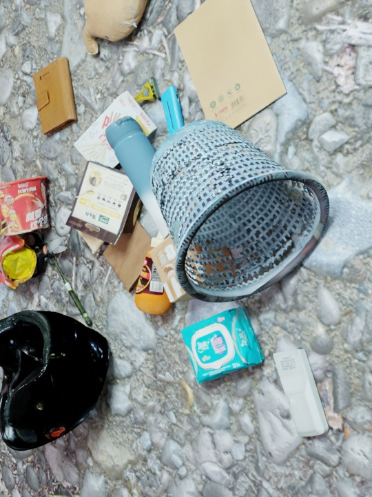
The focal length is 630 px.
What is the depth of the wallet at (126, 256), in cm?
116.5
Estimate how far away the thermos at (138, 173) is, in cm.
106.0
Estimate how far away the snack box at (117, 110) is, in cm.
114.6
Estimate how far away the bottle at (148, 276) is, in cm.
108.9
